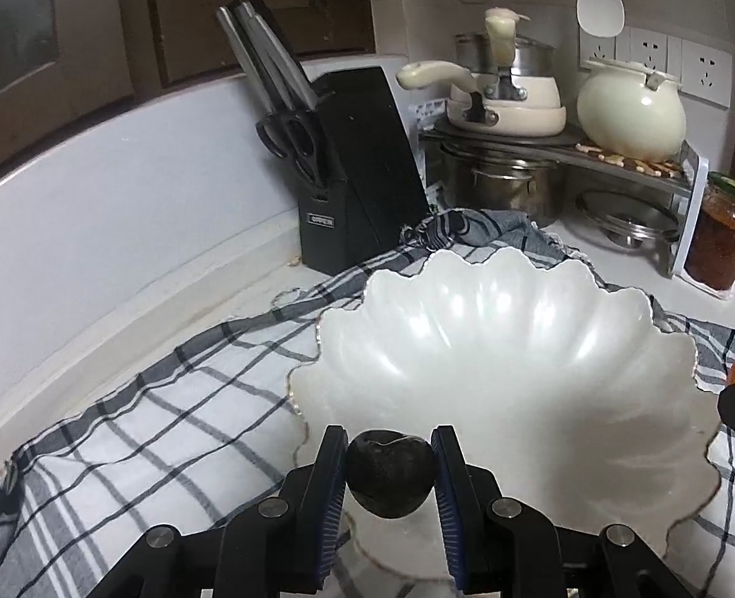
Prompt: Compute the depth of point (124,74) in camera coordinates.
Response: Roughly 11.0 inches

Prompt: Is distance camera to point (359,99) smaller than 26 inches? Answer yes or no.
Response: Yes

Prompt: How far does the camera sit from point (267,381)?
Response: Roughly 12.7 inches

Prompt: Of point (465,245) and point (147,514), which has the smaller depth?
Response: Point (147,514)

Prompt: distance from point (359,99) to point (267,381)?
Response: Roughly 11.4 inches

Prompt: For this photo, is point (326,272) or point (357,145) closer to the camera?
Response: Point (357,145)

